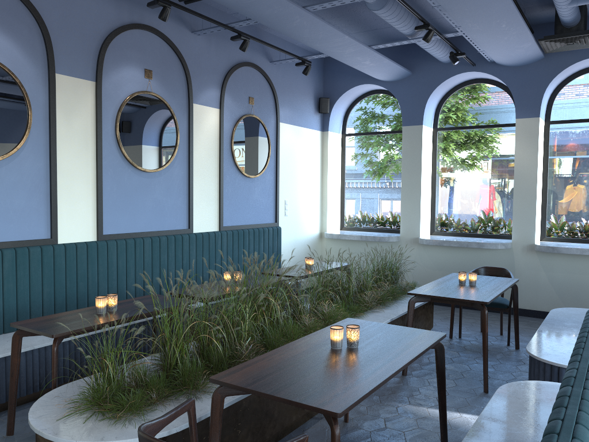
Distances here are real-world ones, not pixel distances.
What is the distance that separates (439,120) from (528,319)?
3240 mm

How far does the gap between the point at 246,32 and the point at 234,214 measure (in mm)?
2430

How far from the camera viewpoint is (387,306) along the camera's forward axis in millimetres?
5292

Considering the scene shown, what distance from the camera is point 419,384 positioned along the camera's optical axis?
14.4 ft

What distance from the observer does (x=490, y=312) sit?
714cm

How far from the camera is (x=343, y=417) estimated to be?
373cm

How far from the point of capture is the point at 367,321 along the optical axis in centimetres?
351

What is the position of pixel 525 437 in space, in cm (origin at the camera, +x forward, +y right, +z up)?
(249, 113, -106)

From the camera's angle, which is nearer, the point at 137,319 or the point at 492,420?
the point at 492,420

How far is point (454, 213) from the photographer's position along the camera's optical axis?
792 centimetres

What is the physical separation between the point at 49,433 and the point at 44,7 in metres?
3.66

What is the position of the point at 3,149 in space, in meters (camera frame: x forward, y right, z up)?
(4.19, -2.39, 0.59)

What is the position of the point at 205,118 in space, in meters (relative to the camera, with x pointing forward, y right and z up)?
(6.18, -1.08, 1.24)

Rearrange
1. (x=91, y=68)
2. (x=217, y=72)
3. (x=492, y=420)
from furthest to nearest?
(x=217, y=72)
(x=91, y=68)
(x=492, y=420)

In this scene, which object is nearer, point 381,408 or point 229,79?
point 381,408

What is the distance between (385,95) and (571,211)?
334 cm

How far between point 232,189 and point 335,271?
2.49 metres

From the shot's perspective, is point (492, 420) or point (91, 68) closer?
point (492, 420)

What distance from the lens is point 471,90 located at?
7.70 meters

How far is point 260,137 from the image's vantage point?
7.11 metres

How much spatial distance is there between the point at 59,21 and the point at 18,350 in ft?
9.58

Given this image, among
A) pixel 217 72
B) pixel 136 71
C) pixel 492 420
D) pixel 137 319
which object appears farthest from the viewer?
pixel 217 72

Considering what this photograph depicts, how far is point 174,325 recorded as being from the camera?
2993mm
